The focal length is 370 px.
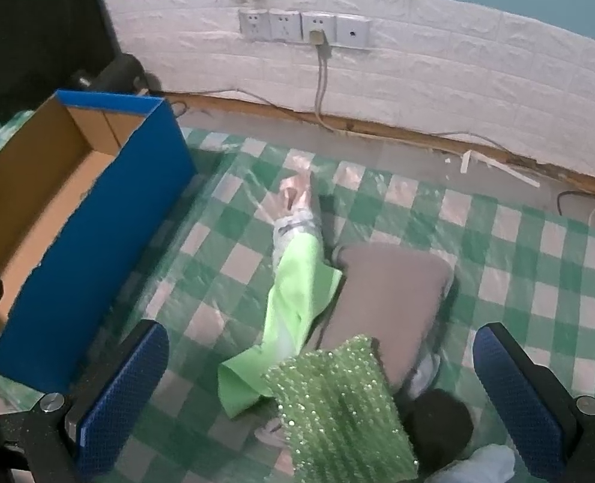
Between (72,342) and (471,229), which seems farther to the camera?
(471,229)

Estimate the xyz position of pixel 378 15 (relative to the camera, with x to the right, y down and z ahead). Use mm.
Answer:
(176, -503, 704)

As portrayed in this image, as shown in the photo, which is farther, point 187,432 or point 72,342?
point 72,342

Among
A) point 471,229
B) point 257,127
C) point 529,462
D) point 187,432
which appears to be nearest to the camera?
point 529,462

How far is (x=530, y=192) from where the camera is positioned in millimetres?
835

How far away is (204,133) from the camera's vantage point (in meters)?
0.463

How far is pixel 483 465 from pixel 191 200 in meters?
0.386

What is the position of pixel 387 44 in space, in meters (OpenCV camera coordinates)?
(0.206, -0.458, 0.759)

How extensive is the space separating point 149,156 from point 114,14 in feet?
3.169

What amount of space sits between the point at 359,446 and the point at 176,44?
44.20 inches

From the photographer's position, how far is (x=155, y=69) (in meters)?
1.075

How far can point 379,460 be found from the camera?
18.7 centimetres

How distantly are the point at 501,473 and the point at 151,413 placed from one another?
0.951ft

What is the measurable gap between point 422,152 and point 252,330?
78.2 centimetres

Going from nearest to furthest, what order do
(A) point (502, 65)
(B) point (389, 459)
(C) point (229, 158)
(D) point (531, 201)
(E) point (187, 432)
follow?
(B) point (389, 459), (E) point (187, 432), (C) point (229, 158), (A) point (502, 65), (D) point (531, 201)

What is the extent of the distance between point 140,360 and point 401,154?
3.107 ft

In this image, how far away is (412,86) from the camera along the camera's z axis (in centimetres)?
82.8

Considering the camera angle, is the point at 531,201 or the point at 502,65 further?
the point at 531,201

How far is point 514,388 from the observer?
76 millimetres

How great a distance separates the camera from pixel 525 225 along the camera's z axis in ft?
1.136

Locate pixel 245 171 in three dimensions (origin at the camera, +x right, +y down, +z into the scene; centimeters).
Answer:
(-5.8, -7.8, 40.9)

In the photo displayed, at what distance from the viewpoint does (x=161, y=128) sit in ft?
1.159

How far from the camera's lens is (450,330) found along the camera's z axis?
0.318 m
